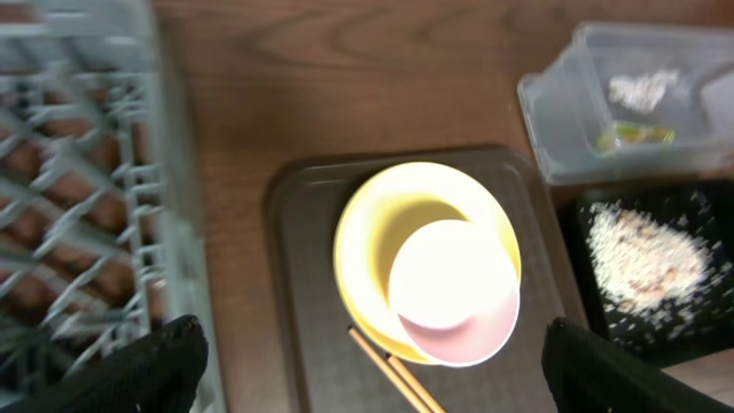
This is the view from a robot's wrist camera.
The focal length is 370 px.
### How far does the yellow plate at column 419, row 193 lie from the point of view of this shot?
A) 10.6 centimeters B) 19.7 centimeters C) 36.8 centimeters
C

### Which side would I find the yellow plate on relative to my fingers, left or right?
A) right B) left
A

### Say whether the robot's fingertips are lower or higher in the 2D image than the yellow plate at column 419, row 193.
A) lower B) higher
A

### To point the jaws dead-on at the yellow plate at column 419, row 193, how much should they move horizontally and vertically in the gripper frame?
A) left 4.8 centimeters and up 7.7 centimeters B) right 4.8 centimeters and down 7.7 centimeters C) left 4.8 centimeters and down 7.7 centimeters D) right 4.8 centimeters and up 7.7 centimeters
B

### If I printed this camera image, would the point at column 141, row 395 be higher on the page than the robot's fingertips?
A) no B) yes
A

